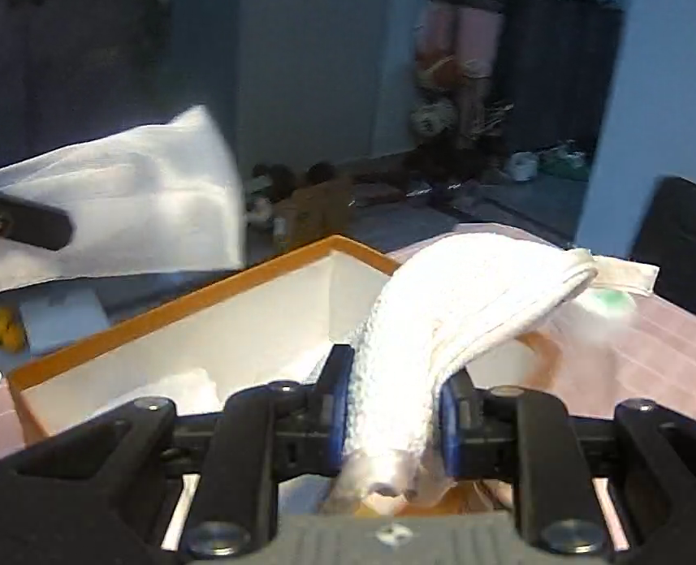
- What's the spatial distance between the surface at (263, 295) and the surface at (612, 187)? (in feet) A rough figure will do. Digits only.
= 6
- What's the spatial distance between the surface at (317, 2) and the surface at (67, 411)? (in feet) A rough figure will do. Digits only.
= 8
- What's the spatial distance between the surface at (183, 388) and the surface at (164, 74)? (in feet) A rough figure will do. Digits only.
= 6
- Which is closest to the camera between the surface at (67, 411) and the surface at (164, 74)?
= surface at (67, 411)
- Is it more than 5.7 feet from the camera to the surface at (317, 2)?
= yes
